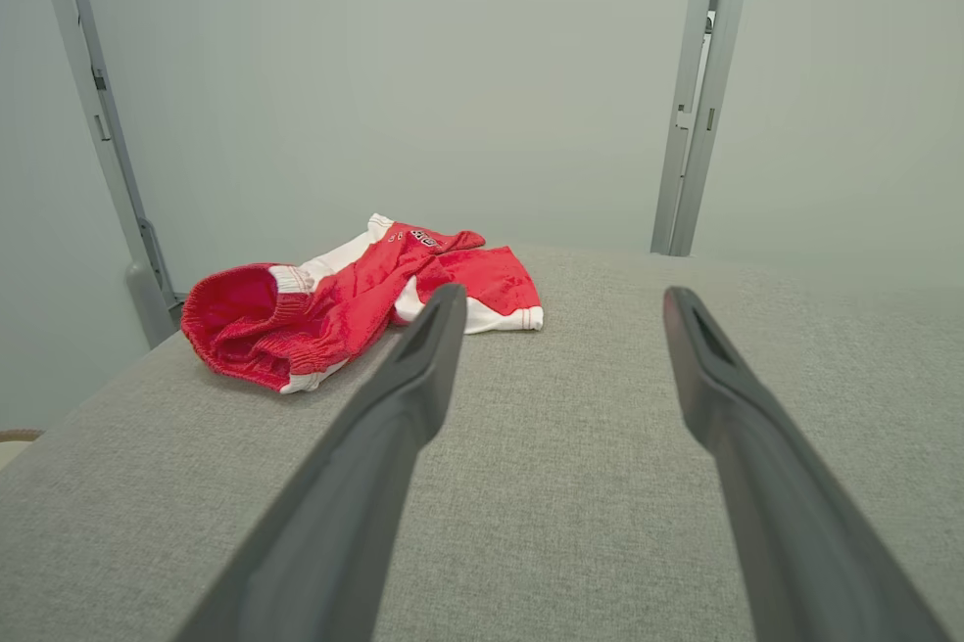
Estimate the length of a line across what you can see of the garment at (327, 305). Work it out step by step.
True size ~ 27.4 cm
Endpoints: (191, 342), (515, 256)
Size in the image = sqrt((515 - 191)**2 + (342 - 256)**2) = 335 px
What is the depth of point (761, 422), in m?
0.072
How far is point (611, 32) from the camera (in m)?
0.742
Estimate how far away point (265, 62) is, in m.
0.796
